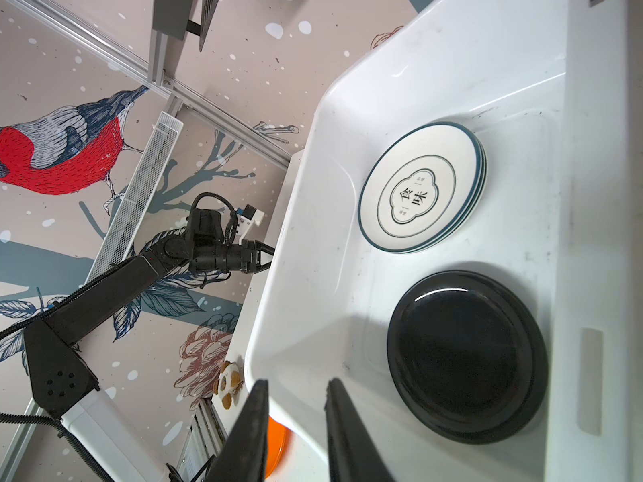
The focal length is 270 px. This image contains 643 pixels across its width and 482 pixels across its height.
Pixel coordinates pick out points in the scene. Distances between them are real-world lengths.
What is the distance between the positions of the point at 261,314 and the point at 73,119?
65.9 centimetres

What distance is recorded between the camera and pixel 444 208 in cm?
34.7

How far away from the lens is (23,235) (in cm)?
53.7

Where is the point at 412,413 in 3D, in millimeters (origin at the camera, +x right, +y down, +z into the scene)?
(97, 176, 308)

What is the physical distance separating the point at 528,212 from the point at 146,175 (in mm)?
741

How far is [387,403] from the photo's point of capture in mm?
333

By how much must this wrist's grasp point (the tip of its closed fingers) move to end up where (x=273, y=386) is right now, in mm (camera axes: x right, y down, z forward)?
(-46, 105, 212)

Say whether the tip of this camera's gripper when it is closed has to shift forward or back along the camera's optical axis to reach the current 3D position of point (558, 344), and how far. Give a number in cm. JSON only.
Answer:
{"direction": "forward", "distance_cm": 3.7}

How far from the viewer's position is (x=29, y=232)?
0.543m

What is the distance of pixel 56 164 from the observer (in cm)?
56.6

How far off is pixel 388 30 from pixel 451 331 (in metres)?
0.417

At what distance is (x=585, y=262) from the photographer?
0.133 meters

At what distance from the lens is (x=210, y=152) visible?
0.767m

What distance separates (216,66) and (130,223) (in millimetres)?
408

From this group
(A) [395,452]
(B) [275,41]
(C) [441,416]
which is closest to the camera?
(A) [395,452]

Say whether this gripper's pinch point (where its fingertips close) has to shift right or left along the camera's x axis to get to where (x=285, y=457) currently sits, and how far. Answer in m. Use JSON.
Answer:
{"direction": "left", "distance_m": 0.051}

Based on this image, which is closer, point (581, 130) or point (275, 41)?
point (581, 130)

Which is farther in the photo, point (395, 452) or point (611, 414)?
point (395, 452)

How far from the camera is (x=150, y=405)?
2.264ft

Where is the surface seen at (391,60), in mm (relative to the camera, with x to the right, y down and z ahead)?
(86, -214, 348)

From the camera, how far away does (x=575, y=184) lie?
14.6cm

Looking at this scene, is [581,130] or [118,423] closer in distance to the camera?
[581,130]

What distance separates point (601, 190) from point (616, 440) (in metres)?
0.097

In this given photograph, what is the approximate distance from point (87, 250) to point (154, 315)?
0.221 m

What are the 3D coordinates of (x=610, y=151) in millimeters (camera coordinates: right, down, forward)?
(135, -40, 140)

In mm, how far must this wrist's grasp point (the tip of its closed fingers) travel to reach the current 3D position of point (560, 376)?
116

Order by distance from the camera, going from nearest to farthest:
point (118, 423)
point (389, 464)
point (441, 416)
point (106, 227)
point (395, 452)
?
point (389, 464), point (395, 452), point (441, 416), point (118, 423), point (106, 227)
